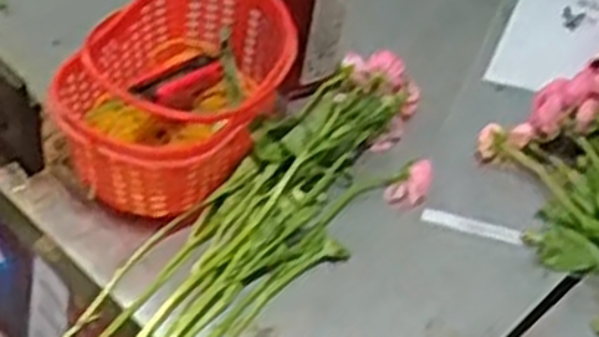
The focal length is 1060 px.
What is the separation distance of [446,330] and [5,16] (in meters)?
0.480

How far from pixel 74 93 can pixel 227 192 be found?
13.7 cm

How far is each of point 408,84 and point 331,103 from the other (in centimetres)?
9.3

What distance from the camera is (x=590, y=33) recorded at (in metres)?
1.050

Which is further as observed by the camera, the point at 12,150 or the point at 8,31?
the point at 8,31

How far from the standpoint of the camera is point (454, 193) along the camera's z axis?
0.892 metres

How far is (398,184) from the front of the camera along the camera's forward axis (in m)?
0.848

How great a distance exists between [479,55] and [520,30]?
0.078 m

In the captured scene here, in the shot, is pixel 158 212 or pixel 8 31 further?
pixel 8 31

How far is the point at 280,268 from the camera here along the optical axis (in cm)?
77.9

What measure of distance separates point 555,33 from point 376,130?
0.286 metres

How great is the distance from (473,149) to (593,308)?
6.49 inches

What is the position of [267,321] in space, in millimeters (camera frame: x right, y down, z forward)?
(-23, 109, 758)

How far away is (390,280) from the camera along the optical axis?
2.611ft

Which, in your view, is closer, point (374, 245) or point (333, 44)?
point (374, 245)

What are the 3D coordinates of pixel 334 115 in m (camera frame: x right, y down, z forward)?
(0.028, -0.043, 0.854)

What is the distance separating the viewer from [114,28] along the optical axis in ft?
2.740

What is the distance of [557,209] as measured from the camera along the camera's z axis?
87.1 cm

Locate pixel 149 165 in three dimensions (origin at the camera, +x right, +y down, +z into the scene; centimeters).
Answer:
(-10.6, -0.2, 74.8)

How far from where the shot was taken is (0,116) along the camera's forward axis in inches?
30.90

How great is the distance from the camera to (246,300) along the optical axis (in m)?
0.764
